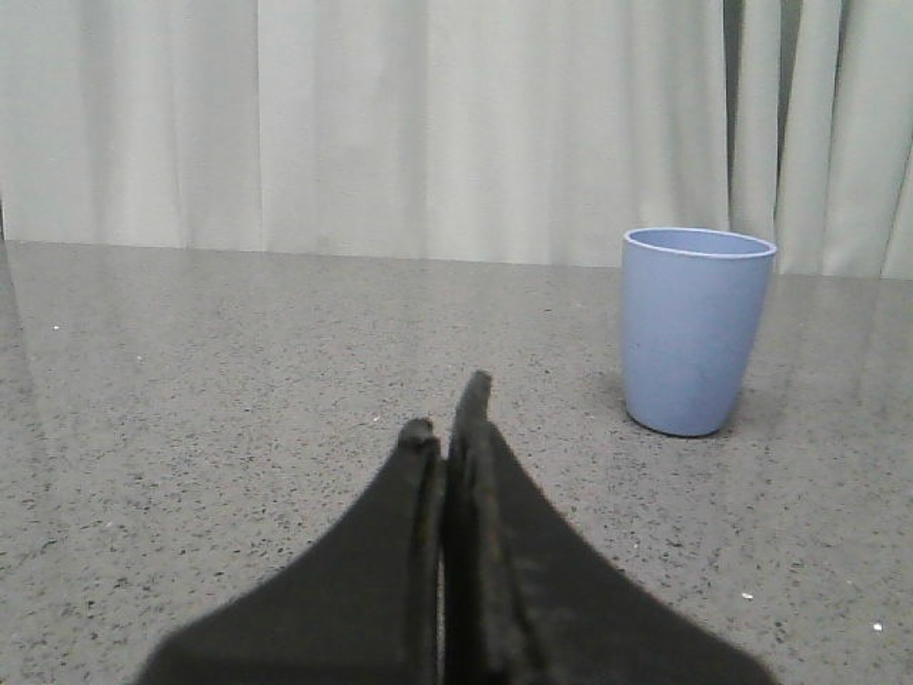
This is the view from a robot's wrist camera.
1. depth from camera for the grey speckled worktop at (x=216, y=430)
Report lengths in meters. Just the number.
0.377
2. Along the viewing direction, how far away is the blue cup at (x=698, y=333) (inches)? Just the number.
14.2
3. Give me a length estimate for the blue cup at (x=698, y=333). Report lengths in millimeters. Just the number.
122
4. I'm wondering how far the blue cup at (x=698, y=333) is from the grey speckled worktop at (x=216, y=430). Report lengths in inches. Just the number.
10.2
